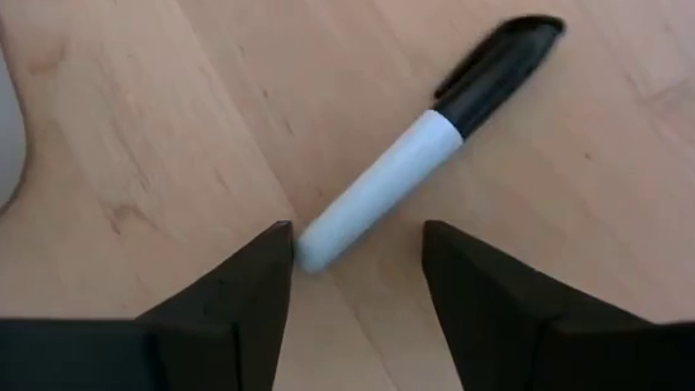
If the end effector should aim straight at the black cap seen at (x=496, y=72), what in-plane move is needed?
Options: right: 3.2 cm, then up: 4.3 cm | left: 3.2 cm, then down: 4.3 cm | right: 3.2 cm, then down: 4.3 cm | left: 3.2 cm, then up: 4.3 cm
right: 3.2 cm, then up: 4.3 cm
